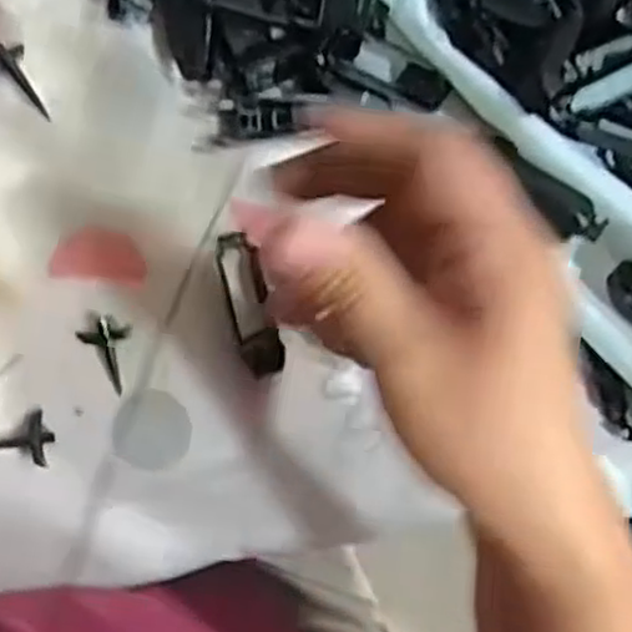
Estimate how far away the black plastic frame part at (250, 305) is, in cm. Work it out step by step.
Opposite edges: (227, 232), (270, 377)
Actual size ≈ 6.0 cm
Apparent size = √((270 − 227)² + (377 − 232)²) = 151 px
Focal length ≈ 860 px
Distance = focal length × actual size ÷ apparent size = 860 × 6.0 ÷ 151 = 34.2 cm
